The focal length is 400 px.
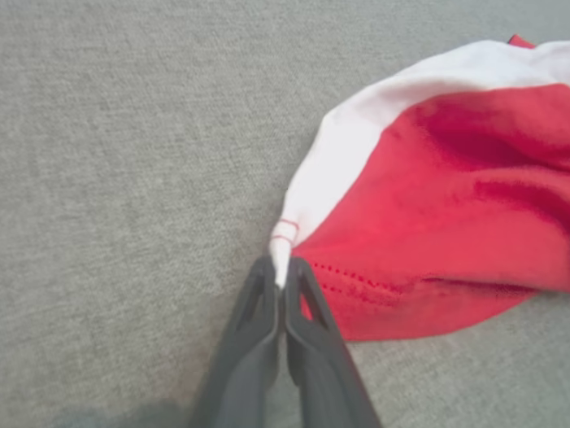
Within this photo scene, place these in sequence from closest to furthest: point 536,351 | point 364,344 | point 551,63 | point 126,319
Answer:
1. point 126,319
2. point 364,344
3. point 536,351
4. point 551,63

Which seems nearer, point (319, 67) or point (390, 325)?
point (390, 325)

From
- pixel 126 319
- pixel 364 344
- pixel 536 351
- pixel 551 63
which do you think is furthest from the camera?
pixel 551 63

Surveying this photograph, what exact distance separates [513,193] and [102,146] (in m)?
0.13

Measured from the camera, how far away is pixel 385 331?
116 mm

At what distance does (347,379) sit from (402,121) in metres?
0.10

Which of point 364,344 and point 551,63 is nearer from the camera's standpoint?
point 364,344

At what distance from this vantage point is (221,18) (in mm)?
166

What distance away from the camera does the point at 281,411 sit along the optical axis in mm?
96

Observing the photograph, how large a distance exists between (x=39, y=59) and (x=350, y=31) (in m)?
0.14

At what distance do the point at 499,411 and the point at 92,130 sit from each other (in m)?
0.15

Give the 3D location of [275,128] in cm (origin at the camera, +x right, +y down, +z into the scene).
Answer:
(-0.3, -3.0, 14.2)

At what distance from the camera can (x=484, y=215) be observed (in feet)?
0.44

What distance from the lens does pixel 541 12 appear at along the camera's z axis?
0.35 metres

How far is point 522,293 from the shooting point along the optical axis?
0.453 feet

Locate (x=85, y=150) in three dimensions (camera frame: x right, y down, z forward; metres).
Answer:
(-0.055, -0.018, 0.112)

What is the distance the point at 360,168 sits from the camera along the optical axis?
0.13 meters

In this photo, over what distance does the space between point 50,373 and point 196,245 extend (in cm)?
4.5

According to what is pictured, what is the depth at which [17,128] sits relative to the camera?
10.8 centimetres

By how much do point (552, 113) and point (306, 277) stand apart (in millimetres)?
114

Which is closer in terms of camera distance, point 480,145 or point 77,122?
point 77,122

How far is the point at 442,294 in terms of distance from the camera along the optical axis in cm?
12.2

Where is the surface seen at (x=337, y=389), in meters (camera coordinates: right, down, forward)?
(0.009, 0.029, 0.064)
